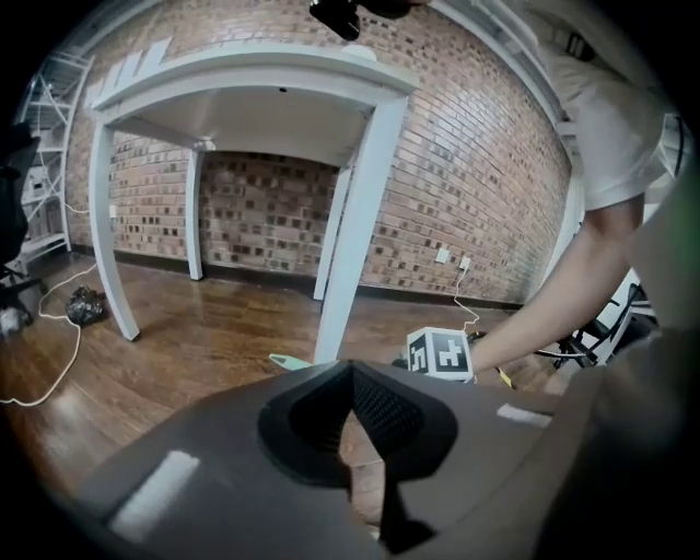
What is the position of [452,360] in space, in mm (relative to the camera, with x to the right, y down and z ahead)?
(126, 99, 172)

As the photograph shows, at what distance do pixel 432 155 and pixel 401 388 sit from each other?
3.696 ft

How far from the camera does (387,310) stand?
3.267 ft

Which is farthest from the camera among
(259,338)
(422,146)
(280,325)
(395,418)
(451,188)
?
(451,188)

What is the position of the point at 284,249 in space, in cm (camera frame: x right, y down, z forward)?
(-34.7, -16.2, 84.8)

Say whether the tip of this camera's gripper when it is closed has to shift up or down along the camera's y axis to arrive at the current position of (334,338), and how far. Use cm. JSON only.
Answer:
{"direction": "down", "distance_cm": 8.9}

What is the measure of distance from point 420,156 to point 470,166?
16.05 inches

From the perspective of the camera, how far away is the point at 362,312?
90.9 centimetres

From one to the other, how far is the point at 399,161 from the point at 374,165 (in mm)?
711

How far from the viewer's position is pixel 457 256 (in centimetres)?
108.3

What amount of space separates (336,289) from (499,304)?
2063 millimetres

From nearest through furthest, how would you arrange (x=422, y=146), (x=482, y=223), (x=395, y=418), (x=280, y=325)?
1. (x=395, y=418)
2. (x=280, y=325)
3. (x=422, y=146)
4. (x=482, y=223)

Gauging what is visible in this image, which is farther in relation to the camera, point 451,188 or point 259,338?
point 451,188

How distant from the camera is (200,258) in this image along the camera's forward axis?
753 mm

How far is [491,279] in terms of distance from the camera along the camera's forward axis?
1.277 metres

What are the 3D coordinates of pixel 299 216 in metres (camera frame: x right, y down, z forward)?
(-0.255, -0.325, 0.788)

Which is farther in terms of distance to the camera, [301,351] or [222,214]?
[222,214]

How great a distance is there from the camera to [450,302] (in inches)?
49.44

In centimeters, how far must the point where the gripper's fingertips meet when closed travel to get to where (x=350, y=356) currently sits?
55.2

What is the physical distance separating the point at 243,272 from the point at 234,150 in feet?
2.066

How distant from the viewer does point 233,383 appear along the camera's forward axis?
15.00 inches

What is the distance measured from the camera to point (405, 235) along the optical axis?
941 millimetres

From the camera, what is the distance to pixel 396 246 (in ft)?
3.153

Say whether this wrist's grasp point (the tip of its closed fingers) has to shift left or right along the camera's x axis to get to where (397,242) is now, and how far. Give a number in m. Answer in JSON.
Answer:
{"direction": "right", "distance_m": 0.278}

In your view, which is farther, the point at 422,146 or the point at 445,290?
the point at 445,290

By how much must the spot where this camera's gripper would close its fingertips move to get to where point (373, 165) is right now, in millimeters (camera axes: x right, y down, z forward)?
(32, -246, 134)

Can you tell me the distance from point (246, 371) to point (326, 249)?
0.605 m
